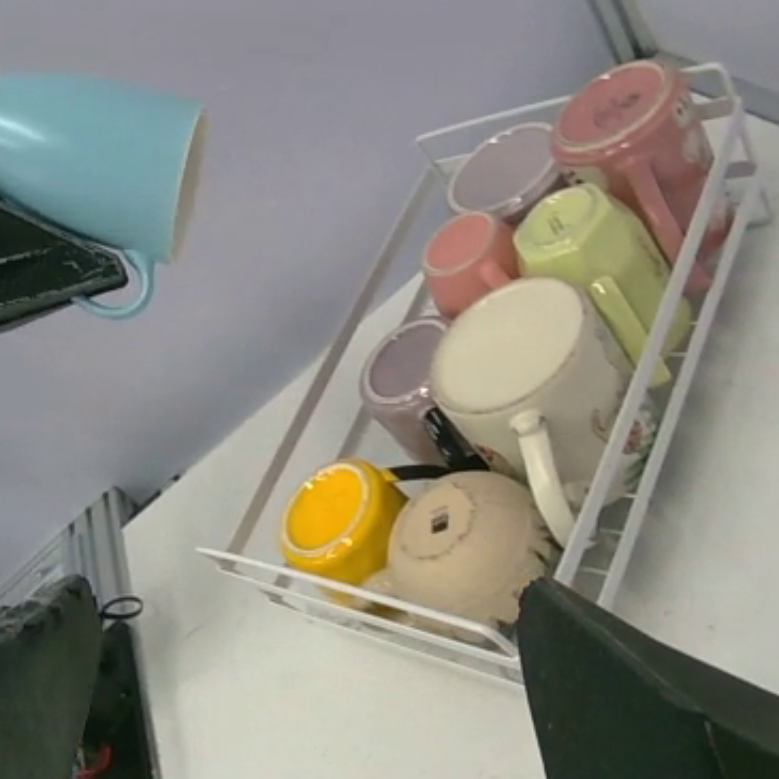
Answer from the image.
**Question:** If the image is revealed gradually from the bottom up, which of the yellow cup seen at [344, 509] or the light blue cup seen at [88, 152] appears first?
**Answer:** the yellow cup

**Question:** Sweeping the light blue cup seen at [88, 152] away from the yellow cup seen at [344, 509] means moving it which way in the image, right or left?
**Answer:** left

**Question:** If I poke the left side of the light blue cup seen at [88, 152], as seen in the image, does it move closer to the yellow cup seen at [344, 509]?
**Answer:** yes

